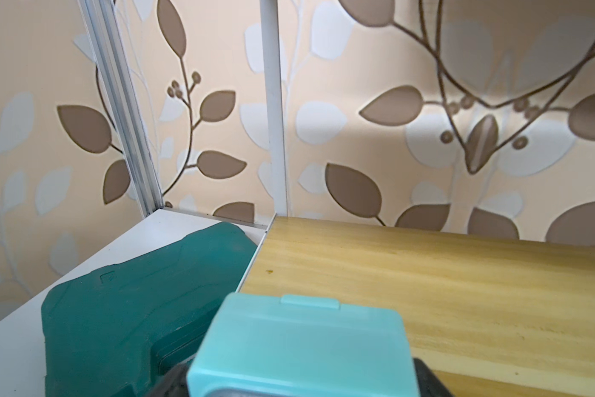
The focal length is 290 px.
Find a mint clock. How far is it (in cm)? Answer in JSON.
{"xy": [301, 376], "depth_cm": 6.8}
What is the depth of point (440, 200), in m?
0.438
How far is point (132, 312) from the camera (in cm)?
30.3
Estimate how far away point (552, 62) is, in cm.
32.6
